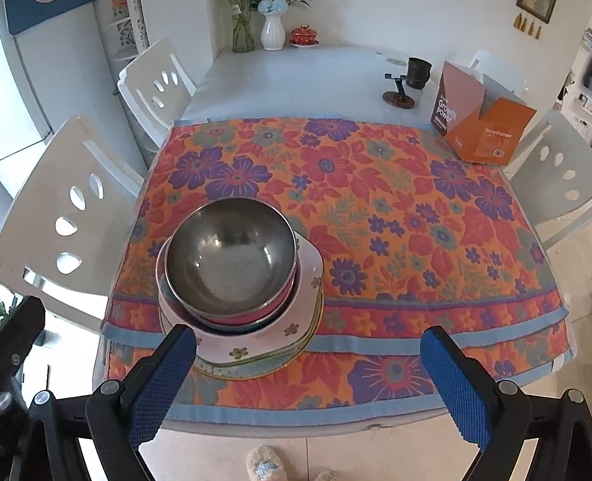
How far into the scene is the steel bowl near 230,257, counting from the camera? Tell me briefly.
The camera is 0.260 m from the steel bowl near 230,257.
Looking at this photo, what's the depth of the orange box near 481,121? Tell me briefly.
Estimated at 0.417 m.
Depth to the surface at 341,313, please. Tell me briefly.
About 0.328 m from the camera.
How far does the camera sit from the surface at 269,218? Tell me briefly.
Roughly 0.255 m.
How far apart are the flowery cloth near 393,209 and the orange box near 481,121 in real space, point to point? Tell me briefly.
Close to 0.274 m.
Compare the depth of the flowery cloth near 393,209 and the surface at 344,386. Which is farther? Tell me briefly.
The more distant is the flowery cloth near 393,209.
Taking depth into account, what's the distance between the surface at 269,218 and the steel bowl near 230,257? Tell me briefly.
About 0.053 m, straight-line.
